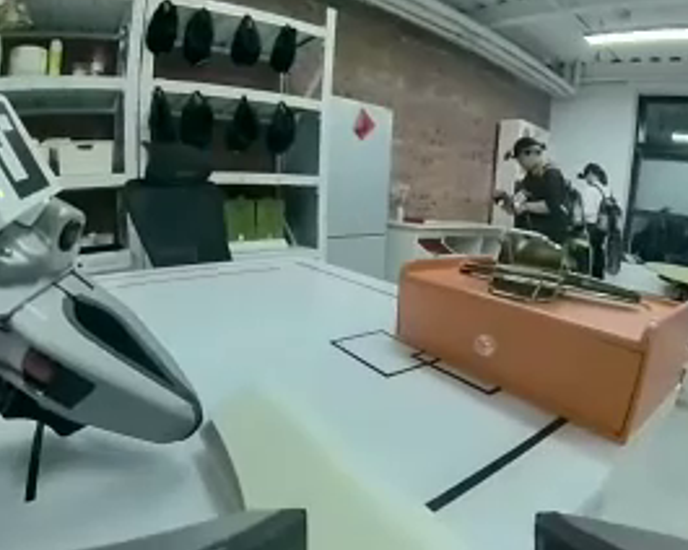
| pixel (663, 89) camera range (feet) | 11.2 |
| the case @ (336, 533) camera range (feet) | 0.4 |
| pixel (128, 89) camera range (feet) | 5.3 |
